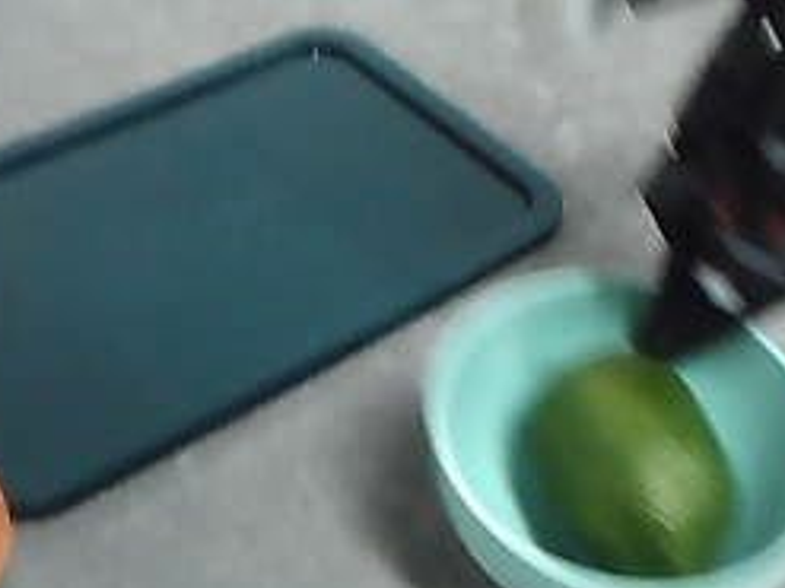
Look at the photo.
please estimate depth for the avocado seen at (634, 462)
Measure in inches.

About 17.6 in from the camera.

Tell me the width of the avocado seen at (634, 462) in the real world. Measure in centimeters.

I'd put it at 5.8 cm.

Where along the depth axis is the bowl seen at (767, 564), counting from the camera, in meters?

It's roughly 0.429 m from the lens.

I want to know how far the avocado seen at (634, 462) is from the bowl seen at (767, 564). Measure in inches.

I'd say 2.0 in.

